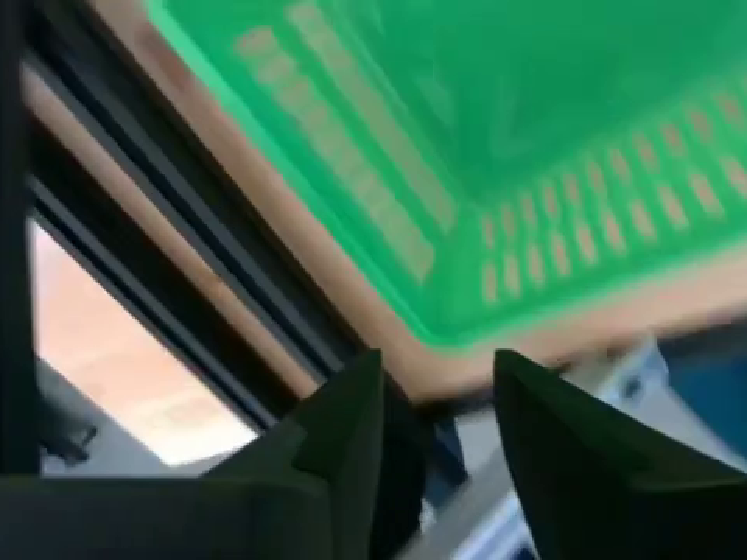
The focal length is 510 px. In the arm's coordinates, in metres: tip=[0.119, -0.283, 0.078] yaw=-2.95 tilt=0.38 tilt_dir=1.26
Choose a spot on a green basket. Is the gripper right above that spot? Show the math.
Green basket: pixel (529, 148)
Where the gripper would land: (465, 174)
Offset right in the image ≈ 0.022 m
Offset up in the image ≈ 0.011 m
Image right, in the arm's axes = (cos(yaw), sin(yaw)) = (cos(-2.95), sin(-2.95)) = (-0.982, -0.190)
Image up, in the arm's axes = (-sin(yaw), cos(yaw)) = (0.190, -0.982)
Move = offset right × image right + offset up × image up = 0.022 × (-0.982, -0.190) + 0.011 × (0.190, -0.982) = (-0.020, -0.015) m
Target = tip + move = (0.119, -0.283) + (-0.020, -0.015) = (0.099, -0.298) m
Distance to move = √((-0.020)² + (-0.015)²) = 0.025 m
Lined up (within 0.02 m)? 0.025 ≥ 0.02, so no
